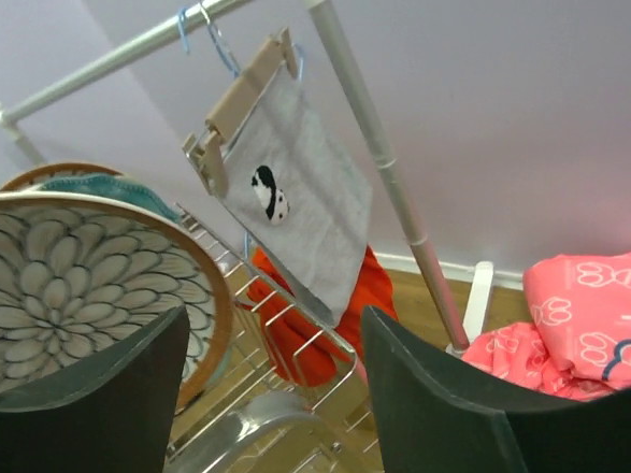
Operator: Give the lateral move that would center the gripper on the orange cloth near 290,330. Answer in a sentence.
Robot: Centering the tool tip on the orange cloth near 290,330 calls for a sideways translation of 9 mm to the right.
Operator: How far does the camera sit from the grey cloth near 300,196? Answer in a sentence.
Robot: The camera is separated from the grey cloth near 300,196 by 503 mm.
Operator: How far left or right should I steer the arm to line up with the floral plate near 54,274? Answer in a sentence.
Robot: The side-to-side move that centers the gripper on the floral plate near 54,274 is 124 mm to the left.
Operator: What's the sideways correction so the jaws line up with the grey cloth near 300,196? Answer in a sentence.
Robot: Seen from the wrist camera, the grey cloth near 300,196 is offset from the fingertips by 21 mm to the right.
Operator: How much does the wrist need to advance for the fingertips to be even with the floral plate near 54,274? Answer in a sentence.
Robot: Counting only the direction the gripper points, the floral plate near 54,274 is ahead of the jaw tips by 64 mm.
